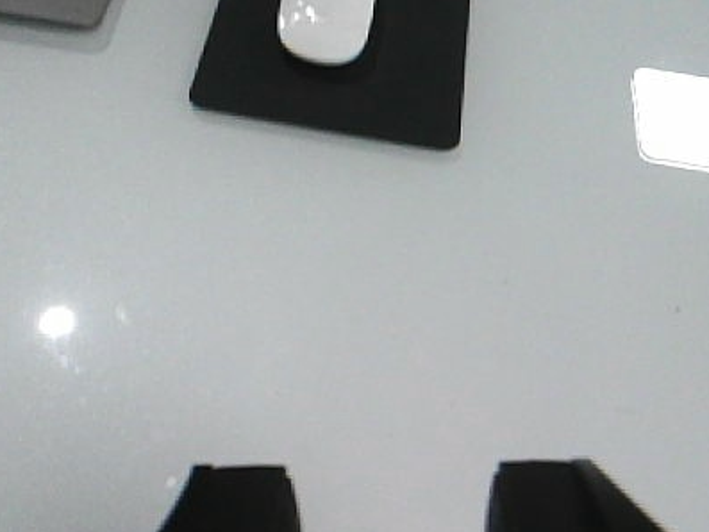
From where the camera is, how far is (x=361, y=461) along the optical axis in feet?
1.341

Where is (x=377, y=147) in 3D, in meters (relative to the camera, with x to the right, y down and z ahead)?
(0.014, -0.070, 0.523)

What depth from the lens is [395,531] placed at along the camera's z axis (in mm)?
392

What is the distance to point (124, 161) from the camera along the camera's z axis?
49.2 centimetres

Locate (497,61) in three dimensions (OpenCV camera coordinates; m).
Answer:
(0.094, -0.134, 0.580)

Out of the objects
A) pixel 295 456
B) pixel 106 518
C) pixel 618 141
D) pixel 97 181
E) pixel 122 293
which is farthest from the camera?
pixel 618 141

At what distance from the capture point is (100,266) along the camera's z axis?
1.483 feet

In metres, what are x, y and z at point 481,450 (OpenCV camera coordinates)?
(0.061, 0.089, 0.420)

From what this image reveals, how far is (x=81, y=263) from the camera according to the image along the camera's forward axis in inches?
17.77

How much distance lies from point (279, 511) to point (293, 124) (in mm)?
437

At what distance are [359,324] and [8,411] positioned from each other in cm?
17.1

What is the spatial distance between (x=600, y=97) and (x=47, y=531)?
41.6 cm

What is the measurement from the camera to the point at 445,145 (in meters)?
0.528

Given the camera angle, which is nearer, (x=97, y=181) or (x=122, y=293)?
(x=122, y=293)

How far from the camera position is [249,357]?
433mm

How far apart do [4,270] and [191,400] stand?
0.118 metres

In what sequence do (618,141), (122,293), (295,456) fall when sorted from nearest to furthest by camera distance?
(295,456)
(122,293)
(618,141)

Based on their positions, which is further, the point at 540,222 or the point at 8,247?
the point at 540,222

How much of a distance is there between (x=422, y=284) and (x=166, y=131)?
0.565 feet

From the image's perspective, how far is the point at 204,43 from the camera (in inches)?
21.83

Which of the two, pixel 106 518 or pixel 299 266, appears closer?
pixel 106 518

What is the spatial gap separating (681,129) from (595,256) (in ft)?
0.425

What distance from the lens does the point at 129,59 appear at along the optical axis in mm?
538
